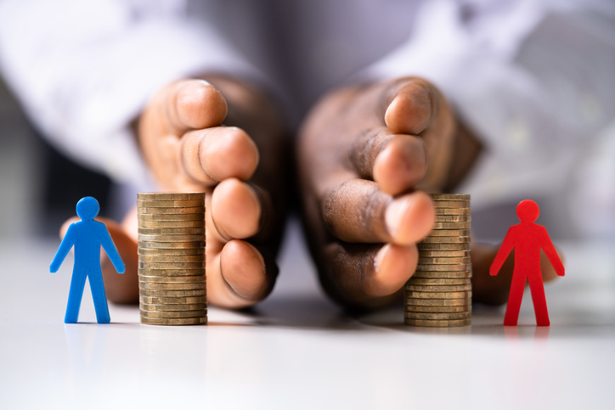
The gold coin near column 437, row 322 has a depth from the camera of 33.2cm.
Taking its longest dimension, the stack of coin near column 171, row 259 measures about 4.6cm.
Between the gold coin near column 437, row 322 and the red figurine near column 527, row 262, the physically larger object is the red figurine.
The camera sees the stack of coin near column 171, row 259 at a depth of 33.2cm.
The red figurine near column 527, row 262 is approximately 2.5cm in width.
